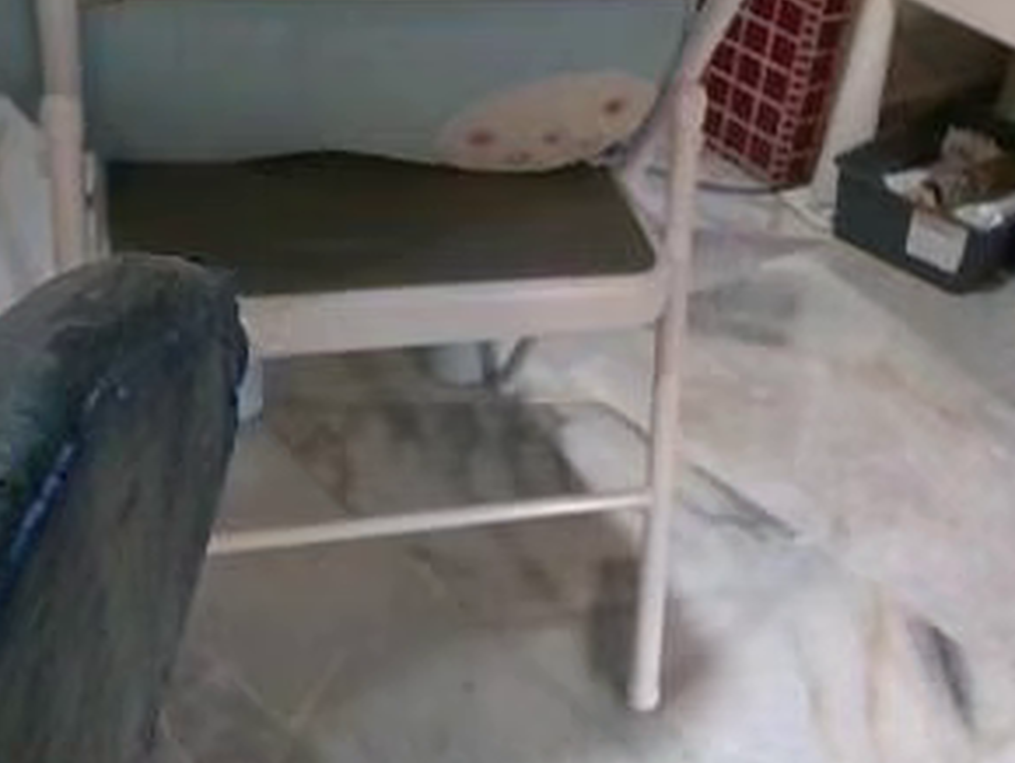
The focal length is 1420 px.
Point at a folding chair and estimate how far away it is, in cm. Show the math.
Pixel: (397, 68)
Opposite edges: (40, 130), (692, 236)
Span in pixels = √((692 - 40)² + (236 - 130)²) = 661 px
True span ≈ 43.7 cm
Depth = focal length · true span / span in pixels = 1420 · 43.7 / 661 = 93.9 cm
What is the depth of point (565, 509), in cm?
106.2
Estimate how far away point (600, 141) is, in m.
1.02
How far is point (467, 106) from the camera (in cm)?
96.8
